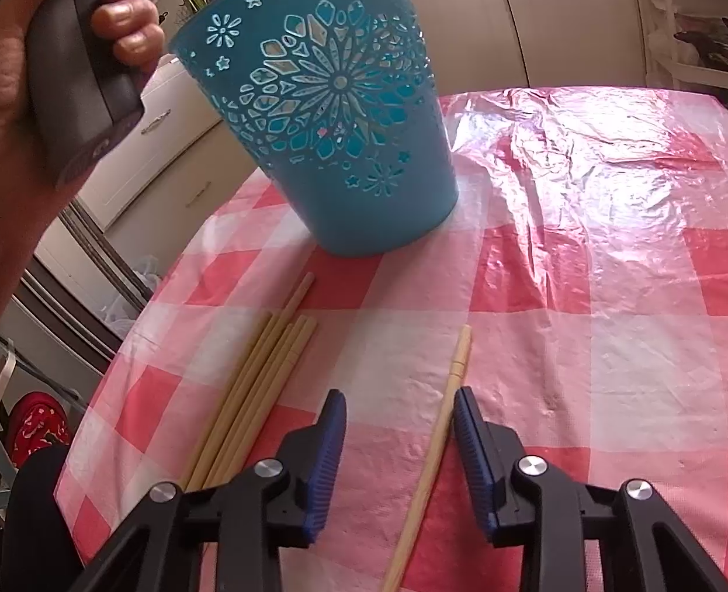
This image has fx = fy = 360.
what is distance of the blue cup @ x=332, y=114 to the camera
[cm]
14.0cm

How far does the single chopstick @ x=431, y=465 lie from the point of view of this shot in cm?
11.4cm

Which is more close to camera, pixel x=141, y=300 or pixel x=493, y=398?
Pixel x=493, y=398

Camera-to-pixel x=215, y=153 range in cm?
126.7cm

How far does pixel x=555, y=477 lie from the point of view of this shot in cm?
6.7cm

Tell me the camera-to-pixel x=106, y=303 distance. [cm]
92.8cm

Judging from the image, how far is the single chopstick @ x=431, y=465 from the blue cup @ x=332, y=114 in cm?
14.4cm

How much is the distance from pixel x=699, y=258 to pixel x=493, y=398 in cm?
12.2cm

